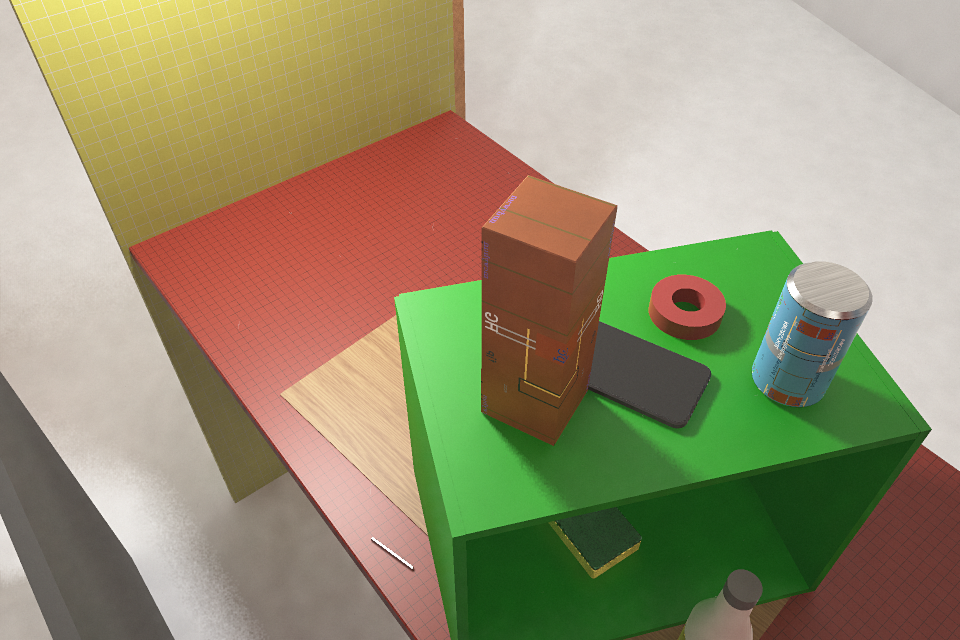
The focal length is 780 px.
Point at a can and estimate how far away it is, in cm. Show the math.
Position in the image: (810, 332)
Opposite edges: (774, 400), (841, 266)
Span in the image = sqrt((841 - 774)^2 + (400 - 266)^2) = 150 px
True span: about 12.9 cm
Depth = focal length * true span / span in the image = 780 * 12.9 / 150 = 67.1 cm
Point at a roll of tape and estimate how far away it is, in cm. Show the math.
Position in the image: (681, 318)
Opposite edges: (650, 299), (723, 315)
Span in the image = sqrt((723 - 650)^2 + (315 - 299)^2) = 75 px
True span: about 7.0 cm
Depth = focal length * true span / span in the image = 780 * 7.0 / 75 = 72.8 cm
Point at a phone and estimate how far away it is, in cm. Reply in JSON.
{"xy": [646, 376], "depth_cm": 71.0}
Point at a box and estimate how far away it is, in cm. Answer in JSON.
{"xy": [541, 304], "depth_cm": 55.7}
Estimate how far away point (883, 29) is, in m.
3.373
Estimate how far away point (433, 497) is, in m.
0.742
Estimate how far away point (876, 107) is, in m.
3.178
